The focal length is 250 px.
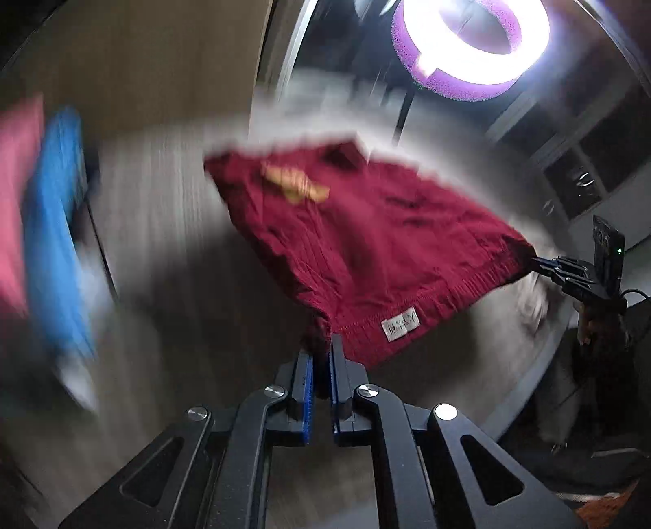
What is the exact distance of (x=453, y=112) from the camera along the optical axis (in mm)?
557

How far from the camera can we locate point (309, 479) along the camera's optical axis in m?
0.17

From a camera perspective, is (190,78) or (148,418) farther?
(190,78)

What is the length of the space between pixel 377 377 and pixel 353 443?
17.6 centimetres

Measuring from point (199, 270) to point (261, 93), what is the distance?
0.999 feet

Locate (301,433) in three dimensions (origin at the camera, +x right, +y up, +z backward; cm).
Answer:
(-0.6, -4.5, -6.1)

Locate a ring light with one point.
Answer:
[472, 36]

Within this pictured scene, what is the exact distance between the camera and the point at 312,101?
13.47 inches

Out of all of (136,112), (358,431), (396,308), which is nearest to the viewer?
(358,431)

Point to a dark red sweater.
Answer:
[378, 243]

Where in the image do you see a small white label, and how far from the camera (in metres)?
(401,324), 0.137 metres

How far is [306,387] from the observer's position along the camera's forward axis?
0.258 feet

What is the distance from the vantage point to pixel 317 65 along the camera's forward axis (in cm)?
40.4

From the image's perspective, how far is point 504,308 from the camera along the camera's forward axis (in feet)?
1.08

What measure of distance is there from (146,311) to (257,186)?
0.14 m

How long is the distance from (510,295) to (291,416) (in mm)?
434

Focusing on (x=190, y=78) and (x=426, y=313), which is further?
(x=190, y=78)

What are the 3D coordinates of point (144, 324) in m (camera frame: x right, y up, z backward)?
(-0.154, -0.044, -0.174)

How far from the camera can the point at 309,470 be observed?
17.3 centimetres

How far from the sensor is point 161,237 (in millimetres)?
204
